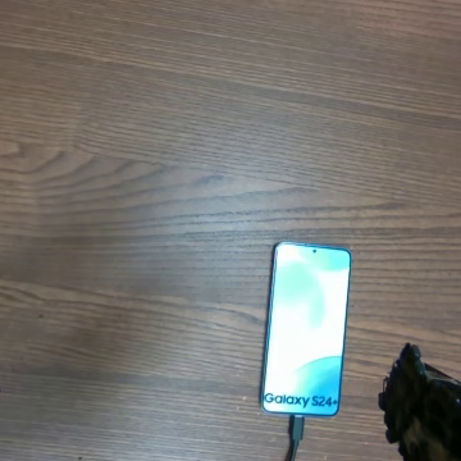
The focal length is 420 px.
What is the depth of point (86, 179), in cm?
38.1
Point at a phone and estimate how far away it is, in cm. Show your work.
Pixel: (302, 375)
Edge pixels: (299, 414), (314, 245)
Span in the image = sqrt((314 - 299)^2 + (414 - 245)^2) = 170 px
Real span: about 15.7 cm
Depth = focal length * real span / span in the image = 420 * 15.7 / 170 = 38.8 cm
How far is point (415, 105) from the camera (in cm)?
42.4
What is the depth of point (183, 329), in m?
0.384
